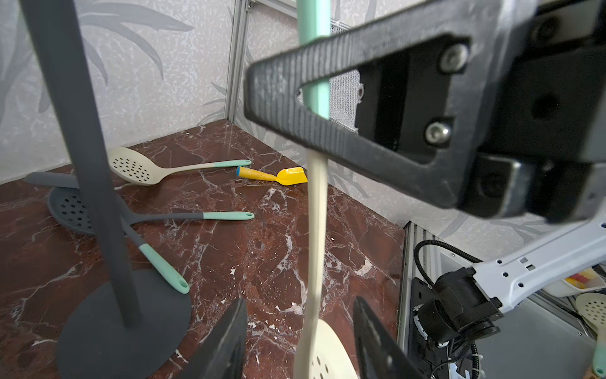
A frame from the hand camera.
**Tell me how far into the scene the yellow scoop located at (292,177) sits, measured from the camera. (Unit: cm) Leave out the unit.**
61.7

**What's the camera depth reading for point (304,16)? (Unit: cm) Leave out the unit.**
6.9

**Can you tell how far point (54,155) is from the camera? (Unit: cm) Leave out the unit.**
43.1

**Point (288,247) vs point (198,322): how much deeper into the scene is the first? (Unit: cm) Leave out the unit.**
14.7

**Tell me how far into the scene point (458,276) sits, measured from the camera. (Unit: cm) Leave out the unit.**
35.3

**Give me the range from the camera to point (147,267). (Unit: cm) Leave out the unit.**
34.2

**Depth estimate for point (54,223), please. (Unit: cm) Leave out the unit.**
34.4

